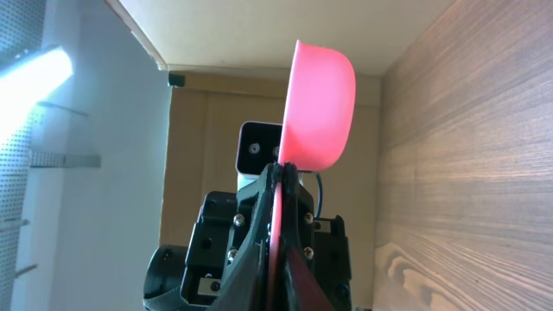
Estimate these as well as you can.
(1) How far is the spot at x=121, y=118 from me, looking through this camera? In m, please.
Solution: 2.356 m
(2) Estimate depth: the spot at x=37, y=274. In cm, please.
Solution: 220.5 cm
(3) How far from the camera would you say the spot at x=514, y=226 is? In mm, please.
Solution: 401 mm
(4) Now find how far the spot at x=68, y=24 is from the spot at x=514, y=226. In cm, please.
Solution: 290.6 cm
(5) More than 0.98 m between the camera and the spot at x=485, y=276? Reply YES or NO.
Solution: NO
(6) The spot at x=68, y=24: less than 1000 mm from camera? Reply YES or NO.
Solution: NO
